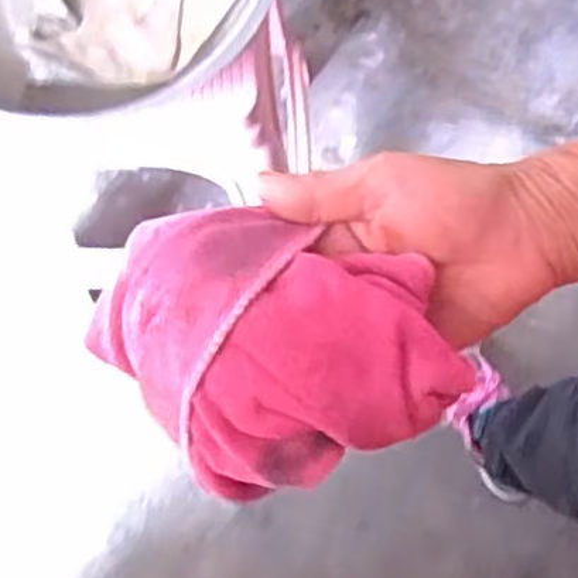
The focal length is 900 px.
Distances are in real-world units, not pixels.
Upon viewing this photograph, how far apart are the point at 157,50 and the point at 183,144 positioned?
0.306ft

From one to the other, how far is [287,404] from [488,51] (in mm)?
1079

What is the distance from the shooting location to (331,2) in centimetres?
132.7

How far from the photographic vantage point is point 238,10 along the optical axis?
2.638 ft

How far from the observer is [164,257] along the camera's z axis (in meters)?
0.337

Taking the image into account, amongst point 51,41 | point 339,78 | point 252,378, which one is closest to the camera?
point 252,378

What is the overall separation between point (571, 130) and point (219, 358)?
3.502 ft

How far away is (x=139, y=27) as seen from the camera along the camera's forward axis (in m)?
0.803

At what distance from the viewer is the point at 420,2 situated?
1326 millimetres

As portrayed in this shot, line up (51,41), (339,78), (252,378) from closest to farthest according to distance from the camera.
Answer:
(252,378) → (51,41) → (339,78)

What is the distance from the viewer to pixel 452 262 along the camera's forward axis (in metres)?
0.351

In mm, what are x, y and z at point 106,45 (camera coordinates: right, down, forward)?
(-163, -217, 790)

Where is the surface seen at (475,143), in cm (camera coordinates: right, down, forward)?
(26.8, -21.0, 128.1)

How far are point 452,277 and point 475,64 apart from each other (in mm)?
1000

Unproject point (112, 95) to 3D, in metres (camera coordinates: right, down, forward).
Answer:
(-0.156, -0.171, 0.782)

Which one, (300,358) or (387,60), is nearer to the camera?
(300,358)

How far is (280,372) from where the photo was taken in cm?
32.5

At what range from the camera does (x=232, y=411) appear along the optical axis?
33.2 centimetres

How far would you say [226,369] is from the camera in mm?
327

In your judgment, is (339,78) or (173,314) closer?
(173,314)

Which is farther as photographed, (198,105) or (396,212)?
(198,105)

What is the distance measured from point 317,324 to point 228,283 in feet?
0.119

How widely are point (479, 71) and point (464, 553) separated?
2.159ft
